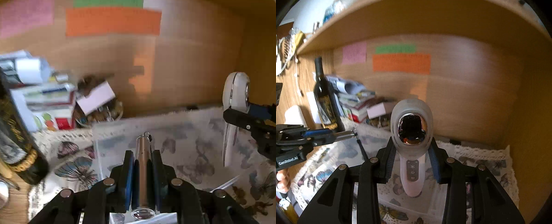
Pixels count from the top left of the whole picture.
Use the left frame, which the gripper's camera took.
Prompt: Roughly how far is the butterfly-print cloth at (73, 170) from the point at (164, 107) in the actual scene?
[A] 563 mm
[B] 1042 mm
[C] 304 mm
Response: C

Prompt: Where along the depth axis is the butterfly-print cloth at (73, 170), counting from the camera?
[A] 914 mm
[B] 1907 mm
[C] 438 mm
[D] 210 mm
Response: D

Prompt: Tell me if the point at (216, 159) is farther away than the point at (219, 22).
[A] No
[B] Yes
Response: A

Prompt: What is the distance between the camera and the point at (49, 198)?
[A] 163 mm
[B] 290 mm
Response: A

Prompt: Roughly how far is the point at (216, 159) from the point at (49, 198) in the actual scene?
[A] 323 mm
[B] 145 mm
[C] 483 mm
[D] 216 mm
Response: A

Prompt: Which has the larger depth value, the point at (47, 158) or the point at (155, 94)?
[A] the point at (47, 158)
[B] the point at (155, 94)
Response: B

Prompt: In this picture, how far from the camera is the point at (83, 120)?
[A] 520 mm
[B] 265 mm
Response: B

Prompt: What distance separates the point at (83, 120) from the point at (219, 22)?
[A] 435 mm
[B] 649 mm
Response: A

